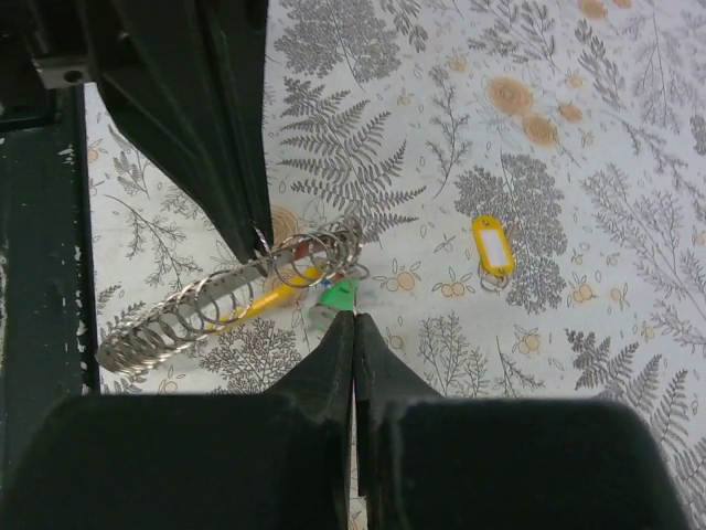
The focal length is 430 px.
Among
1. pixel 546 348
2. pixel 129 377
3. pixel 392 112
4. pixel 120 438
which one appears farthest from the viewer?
pixel 392 112

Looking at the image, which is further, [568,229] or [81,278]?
[568,229]

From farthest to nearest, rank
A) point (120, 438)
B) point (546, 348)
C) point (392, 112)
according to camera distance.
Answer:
point (392, 112) > point (546, 348) > point (120, 438)

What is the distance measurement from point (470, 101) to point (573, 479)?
37.2cm

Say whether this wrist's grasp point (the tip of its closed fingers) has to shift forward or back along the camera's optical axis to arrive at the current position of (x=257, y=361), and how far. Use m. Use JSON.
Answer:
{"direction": "forward", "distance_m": 0.113}

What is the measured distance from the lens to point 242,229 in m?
0.150

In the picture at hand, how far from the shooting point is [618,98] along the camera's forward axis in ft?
1.252

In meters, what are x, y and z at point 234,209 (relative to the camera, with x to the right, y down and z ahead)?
(-0.041, -0.021, 0.146)

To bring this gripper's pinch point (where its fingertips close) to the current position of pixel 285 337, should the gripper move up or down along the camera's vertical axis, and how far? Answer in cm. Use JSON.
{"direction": "down", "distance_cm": 2.3}

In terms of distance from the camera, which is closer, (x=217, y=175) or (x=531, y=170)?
(x=217, y=175)

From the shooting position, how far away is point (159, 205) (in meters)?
0.291

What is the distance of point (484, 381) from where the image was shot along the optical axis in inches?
10.86

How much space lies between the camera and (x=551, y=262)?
313mm

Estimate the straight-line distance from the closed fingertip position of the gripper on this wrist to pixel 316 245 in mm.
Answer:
44

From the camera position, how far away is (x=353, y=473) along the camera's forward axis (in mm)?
83

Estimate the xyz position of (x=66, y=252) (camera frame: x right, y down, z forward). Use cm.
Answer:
(-18.4, -1.1, 27.1)

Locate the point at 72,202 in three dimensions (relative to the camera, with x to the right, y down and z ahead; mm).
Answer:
(-188, -45, 283)

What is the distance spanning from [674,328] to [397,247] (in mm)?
208

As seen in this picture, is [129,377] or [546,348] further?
[546,348]

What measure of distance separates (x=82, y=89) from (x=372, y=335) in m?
0.323

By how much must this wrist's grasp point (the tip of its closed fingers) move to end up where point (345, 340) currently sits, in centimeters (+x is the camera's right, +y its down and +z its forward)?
(-0.2, 0.0, -3.5)

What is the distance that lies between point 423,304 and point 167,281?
0.166 metres

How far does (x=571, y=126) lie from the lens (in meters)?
0.363

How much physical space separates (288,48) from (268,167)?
118 millimetres

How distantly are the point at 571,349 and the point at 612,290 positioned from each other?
59 mm

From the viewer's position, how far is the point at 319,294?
282mm

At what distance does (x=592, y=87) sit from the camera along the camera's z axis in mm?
382
